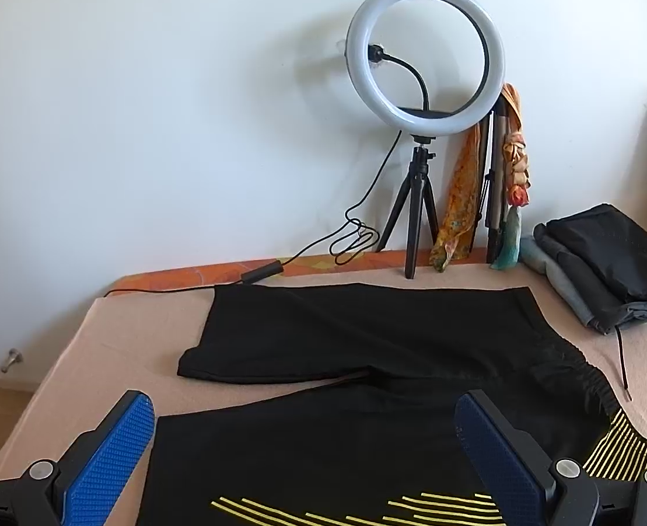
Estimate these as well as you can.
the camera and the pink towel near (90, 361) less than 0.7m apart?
Yes.
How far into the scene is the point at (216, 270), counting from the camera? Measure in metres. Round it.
Depth: 0.64m.
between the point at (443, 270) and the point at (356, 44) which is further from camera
The point at (443, 270) is farther.
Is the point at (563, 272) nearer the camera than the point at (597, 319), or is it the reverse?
Going with the point at (597, 319).
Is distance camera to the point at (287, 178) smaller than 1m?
Yes.
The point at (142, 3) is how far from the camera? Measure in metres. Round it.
I'd estimate 0.46m.
